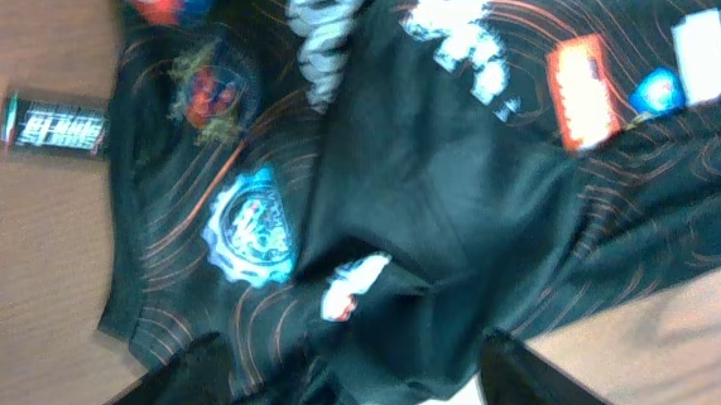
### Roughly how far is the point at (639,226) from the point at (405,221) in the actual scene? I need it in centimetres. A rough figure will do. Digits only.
13

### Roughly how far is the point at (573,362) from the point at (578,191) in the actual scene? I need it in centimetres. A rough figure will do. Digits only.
10

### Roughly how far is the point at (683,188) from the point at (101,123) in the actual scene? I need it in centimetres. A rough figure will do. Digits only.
31

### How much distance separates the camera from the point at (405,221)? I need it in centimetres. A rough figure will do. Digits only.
20

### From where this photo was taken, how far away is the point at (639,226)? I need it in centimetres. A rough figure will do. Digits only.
22

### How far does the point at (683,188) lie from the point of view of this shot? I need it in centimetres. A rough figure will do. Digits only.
23

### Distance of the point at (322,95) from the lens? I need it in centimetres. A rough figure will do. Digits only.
20

